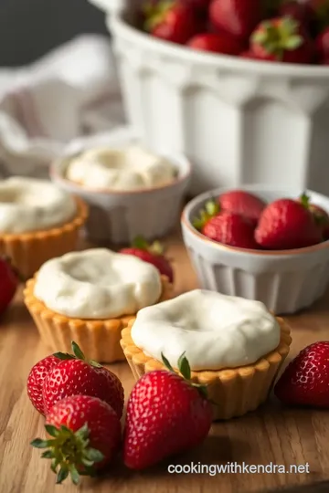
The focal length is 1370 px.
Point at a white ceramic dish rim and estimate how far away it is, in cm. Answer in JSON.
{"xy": [175, 161], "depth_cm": 82.5}
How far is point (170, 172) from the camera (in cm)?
81.0
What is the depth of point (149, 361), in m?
0.603
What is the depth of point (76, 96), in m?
0.921
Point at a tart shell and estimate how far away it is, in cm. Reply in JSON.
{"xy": [225, 381], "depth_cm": 59.4}
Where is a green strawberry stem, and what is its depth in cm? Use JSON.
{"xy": [68, 452], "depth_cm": 55.1}
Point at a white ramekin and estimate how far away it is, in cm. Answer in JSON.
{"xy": [129, 204], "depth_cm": 78.6}
